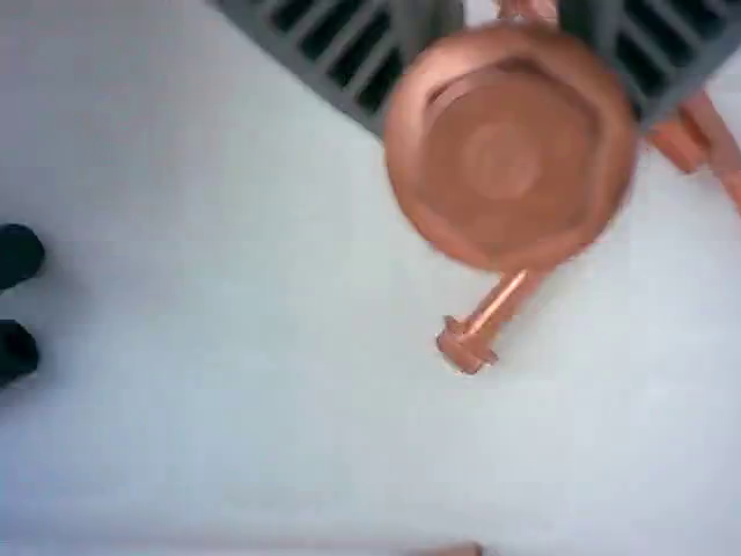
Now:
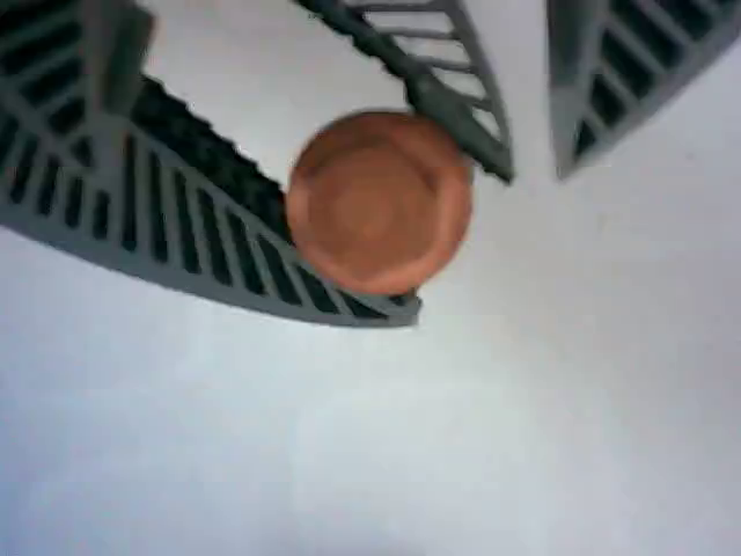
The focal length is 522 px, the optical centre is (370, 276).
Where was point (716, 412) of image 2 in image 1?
out of view
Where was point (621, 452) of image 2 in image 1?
out of view
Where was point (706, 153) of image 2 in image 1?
out of view
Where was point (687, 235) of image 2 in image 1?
out of view
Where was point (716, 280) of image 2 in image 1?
out of view
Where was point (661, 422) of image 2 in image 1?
out of view
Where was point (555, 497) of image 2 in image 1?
out of view
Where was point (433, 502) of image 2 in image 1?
out of view
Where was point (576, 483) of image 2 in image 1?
out of view
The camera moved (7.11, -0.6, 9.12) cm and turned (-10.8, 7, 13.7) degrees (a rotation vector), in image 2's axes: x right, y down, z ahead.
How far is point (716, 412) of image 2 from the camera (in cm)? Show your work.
Same point in image 1: out of view, so can't triangulate
Depth by eye ≈ 26.2 cm
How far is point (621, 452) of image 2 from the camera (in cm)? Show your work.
Same point in image 1: out of view, so can't triangulate
Depth by eye ≈ 25.6 cm
